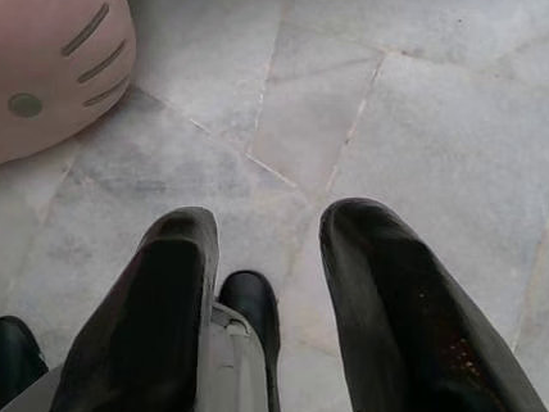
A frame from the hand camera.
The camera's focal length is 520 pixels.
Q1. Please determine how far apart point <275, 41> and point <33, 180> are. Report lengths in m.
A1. 0.363 m

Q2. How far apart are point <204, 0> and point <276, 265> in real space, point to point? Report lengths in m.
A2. 0.360 m

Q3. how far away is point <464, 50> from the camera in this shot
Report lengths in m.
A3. 0.660 m

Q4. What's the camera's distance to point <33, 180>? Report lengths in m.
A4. 0.653 m

